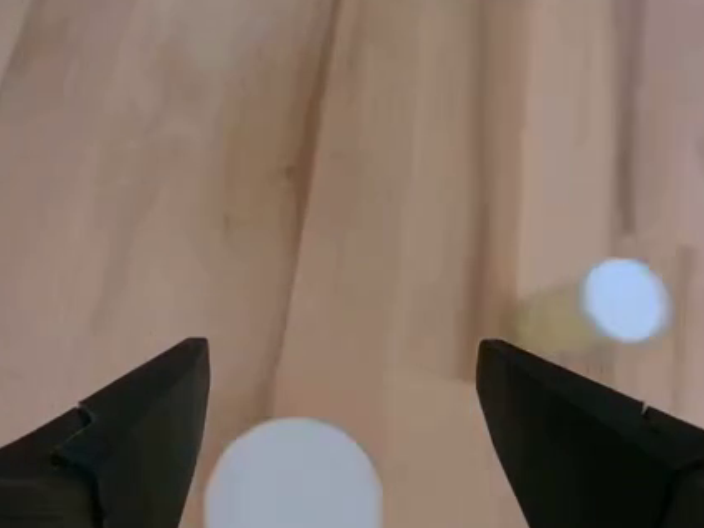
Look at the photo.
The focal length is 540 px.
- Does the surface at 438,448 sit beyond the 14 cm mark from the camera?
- yes
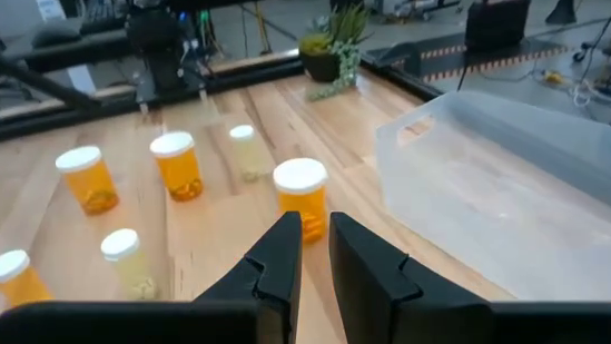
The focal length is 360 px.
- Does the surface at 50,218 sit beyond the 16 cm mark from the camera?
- yes
